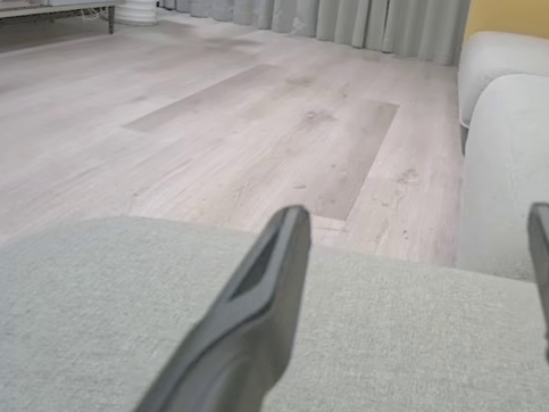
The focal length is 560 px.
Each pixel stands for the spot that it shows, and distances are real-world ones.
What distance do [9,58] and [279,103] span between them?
39.58 inches

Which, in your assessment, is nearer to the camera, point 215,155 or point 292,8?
point 215,155

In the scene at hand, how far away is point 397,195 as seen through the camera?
57.63 inches

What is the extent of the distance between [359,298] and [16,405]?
190 mm

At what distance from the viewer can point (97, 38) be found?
2810 millimetres

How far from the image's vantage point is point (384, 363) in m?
0.305

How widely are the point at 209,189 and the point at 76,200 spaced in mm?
277

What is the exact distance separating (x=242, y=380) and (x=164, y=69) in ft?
7.969

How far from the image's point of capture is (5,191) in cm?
130.3

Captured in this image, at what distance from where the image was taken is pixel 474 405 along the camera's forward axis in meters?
0.272

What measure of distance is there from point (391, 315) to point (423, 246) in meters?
0.905

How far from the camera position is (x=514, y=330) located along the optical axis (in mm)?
337

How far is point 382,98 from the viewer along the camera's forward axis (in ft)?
7.909

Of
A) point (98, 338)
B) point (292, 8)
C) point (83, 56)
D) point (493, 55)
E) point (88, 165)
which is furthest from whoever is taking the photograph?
point (292, 8)

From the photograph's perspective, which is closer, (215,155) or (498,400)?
(498,400)

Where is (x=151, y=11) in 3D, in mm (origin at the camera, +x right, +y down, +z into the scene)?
(-654, -1066, 3226)

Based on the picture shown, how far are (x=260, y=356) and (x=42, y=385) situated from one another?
249 mm

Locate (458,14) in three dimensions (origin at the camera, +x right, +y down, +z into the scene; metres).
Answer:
(1.150, -1.228, 3.333)

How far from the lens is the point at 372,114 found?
2.150 m

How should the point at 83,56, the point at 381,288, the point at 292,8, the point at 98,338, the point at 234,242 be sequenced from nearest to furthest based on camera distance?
1. the point at 98,338
2. the point at 381,288
3. the point at 234,242
4. the point at 83,56
5. the point at 292,8

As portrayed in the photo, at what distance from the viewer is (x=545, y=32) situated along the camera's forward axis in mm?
2452

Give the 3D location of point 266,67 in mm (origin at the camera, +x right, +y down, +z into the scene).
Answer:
(-33, -655, 2683)

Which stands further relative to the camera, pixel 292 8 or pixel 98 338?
pixel 292 8
